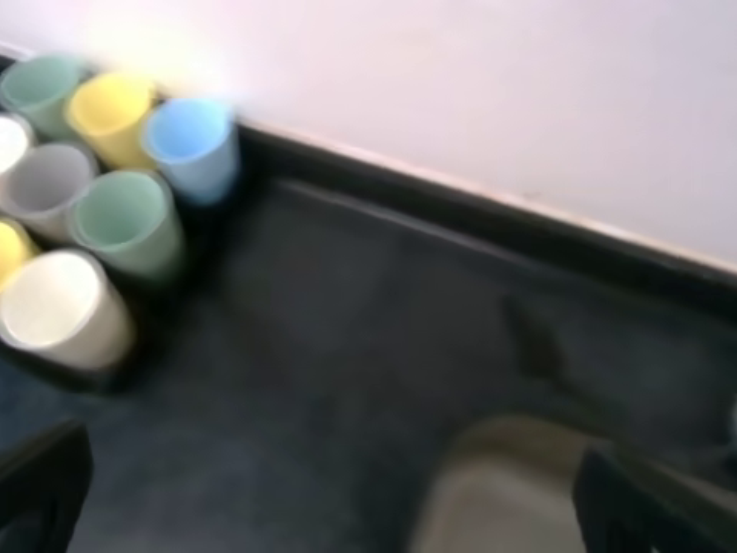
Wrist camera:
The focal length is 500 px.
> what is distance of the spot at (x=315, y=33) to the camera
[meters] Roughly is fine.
0.39 m
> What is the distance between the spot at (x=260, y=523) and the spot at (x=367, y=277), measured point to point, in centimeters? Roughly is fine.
22 cm
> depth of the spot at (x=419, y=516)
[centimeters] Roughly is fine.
36 cm
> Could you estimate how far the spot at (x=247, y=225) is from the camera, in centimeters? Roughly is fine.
48 cm
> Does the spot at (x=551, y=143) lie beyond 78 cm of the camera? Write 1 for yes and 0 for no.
0
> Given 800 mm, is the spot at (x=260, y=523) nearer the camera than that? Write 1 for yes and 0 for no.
1
